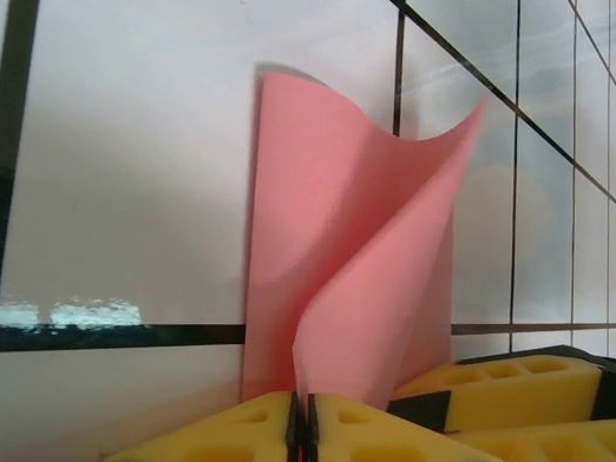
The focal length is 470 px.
- Of the point at x=545, y=125 and the point at x=327, y=427, which lies nearer to the camera?
- the point at x=327, y=427
- depth of the point at x=517, y=77
Report lengths in m.
- 0.221m
- Can you estimate how far the point at x=327, y=427 is from the point at x=301, y=4? Report lengths in m.
- 0.094m
- Measure the straight-line distance from the point at x=517, y=77 to the point at x=217, y=394. Report lengths in m.
- 0.203m
